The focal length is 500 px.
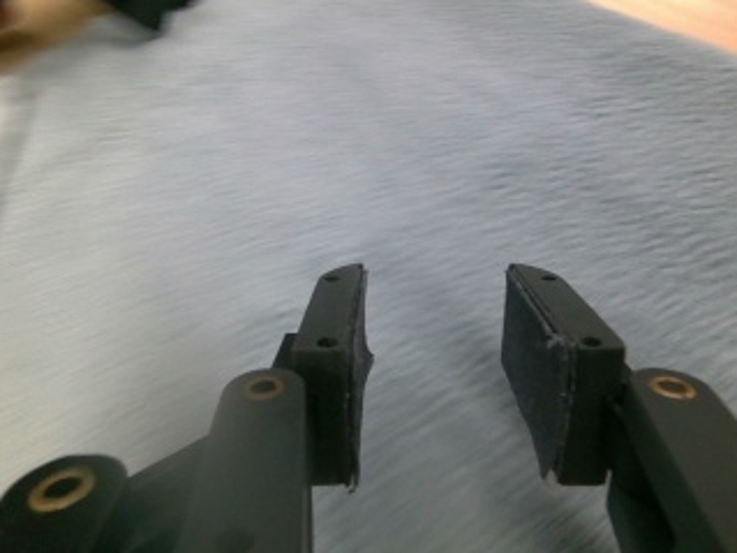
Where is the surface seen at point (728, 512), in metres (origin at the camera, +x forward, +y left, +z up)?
(0.046, -0.034, -0.023)

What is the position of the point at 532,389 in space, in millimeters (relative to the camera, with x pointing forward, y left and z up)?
(85, -28, -19)

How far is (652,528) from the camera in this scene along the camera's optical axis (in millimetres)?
60

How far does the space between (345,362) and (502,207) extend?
10.5 centimetres

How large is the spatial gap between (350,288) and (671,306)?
9.2cm

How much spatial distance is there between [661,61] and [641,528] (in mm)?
181

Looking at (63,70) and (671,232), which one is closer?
(671,232)

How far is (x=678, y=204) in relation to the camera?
14.7 centimetres

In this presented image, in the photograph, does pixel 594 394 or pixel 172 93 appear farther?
pixel 172 93

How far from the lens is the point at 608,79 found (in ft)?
0.601

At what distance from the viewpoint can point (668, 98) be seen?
0.171 m

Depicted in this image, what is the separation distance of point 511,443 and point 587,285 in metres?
0.050

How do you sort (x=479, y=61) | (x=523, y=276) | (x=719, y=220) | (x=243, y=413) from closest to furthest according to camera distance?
(x=243, y=413)
(x=523, y=276)
(x=719, y=220)
(x=479, y=61)

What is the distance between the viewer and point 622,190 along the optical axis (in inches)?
6.07

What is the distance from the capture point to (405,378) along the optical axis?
0.439ft

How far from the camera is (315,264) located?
0.531 ft

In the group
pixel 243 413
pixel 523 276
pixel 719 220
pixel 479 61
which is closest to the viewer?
pixel 243 413

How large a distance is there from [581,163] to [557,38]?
0.073 m

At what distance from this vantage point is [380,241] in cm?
16.3

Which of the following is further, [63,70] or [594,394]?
[63,70]

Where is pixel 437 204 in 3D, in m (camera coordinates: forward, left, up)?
(0.167, -0.023, 0.024)

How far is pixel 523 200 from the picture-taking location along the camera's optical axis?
0.161 m

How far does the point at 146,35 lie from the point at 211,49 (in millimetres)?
47
